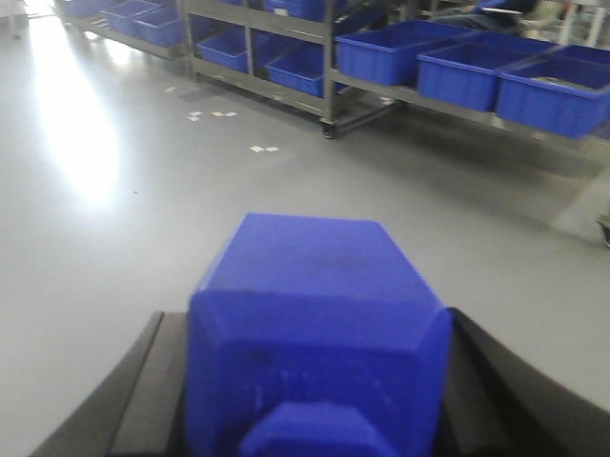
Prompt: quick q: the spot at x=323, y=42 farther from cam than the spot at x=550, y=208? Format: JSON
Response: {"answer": true}

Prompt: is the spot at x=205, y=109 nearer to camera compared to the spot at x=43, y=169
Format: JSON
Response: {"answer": false}

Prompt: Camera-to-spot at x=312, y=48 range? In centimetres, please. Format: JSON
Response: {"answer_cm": 277}

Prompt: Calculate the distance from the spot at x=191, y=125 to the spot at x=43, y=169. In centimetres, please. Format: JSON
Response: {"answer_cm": 80}

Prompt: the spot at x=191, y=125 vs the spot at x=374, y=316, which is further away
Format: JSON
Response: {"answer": "spot at x=191, y=125"}

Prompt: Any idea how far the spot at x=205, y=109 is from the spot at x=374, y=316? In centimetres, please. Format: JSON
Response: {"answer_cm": 297}

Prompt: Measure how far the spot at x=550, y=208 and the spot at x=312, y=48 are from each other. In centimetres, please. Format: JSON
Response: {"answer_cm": 158}

